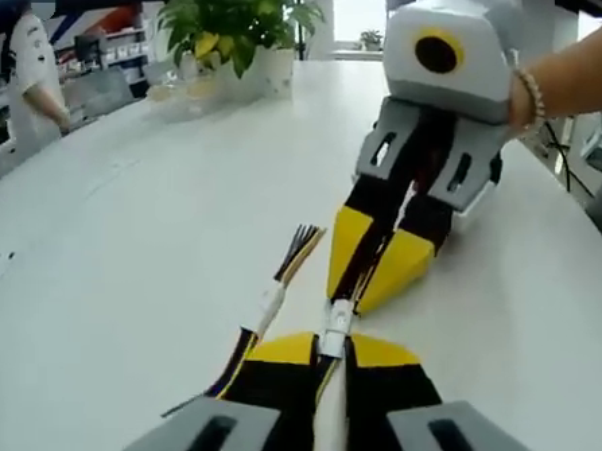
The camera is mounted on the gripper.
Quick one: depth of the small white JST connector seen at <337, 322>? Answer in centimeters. 13.2
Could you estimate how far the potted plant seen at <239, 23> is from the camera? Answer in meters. 0.460
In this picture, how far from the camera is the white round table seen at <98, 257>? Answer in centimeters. 19.3
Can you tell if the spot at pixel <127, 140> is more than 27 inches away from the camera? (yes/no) no
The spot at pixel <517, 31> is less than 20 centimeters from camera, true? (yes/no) yes
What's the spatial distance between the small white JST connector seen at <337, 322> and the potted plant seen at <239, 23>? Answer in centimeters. 57.6
